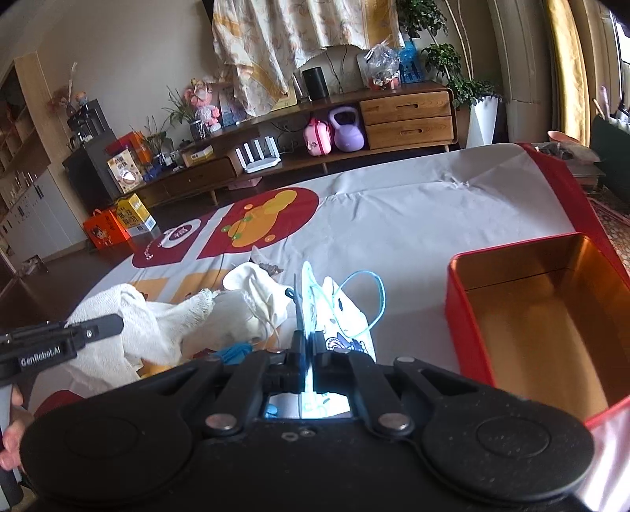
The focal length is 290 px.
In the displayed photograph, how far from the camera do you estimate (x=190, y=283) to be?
43.1cm

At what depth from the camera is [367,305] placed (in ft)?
0.99

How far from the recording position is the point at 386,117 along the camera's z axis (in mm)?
1332

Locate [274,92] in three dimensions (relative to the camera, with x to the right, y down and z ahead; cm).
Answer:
(-20.9, -103.8, 151.1)

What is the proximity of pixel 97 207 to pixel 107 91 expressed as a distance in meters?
1.00

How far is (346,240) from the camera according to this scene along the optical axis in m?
0.40

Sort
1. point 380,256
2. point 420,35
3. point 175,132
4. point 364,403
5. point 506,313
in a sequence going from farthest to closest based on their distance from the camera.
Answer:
1. point 175,132
2. point 420,35
3. point 380,256
4. point 506,313
5. point 364,403

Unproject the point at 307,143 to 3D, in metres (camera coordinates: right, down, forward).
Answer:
(-0.010, -0.684, 1.511)

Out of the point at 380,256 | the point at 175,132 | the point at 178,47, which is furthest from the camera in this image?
the point at 175,132

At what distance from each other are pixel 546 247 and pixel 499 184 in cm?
20.1

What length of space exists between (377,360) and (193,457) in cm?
22.4

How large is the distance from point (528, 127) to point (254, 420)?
178.0 centimetres

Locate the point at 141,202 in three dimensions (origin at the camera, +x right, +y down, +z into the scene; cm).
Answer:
(-122.7, -48.0, 185.7)

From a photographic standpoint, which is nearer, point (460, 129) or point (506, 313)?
point (506, 313)

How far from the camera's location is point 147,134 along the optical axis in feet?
6.11

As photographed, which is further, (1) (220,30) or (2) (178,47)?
(2) (178,47)

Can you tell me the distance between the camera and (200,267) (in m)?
0.46

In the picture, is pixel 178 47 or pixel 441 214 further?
pixel 178 47

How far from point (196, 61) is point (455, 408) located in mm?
2129

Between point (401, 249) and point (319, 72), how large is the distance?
154.7 centimetres

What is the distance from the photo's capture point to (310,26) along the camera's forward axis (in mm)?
1199

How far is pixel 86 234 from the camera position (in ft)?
7.24

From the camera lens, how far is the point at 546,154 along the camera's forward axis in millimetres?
317
